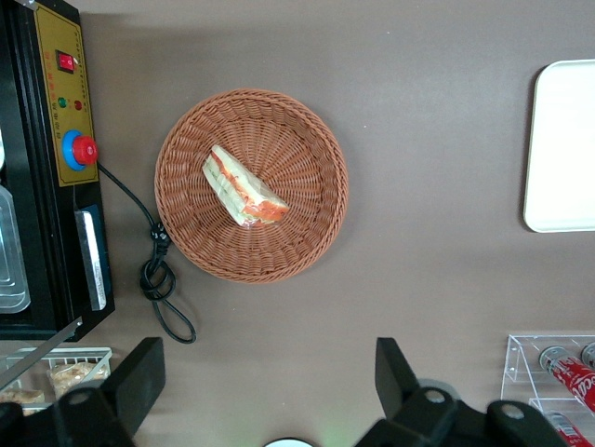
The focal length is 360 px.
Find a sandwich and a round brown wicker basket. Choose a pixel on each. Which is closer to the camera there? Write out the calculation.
Sandwich: pixel (244, 189), depth ≈ 48.5 cm
Round brown wicker basket: pixel (307, 234), depth ≈ 59.0 cm
Comparison: 48.5 < 59.0
Answer: sandwich
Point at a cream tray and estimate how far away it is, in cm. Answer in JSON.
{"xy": [562, 150], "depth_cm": 57.3}
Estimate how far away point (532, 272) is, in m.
0.620
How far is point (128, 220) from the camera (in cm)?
61.1
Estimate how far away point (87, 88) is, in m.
0.550
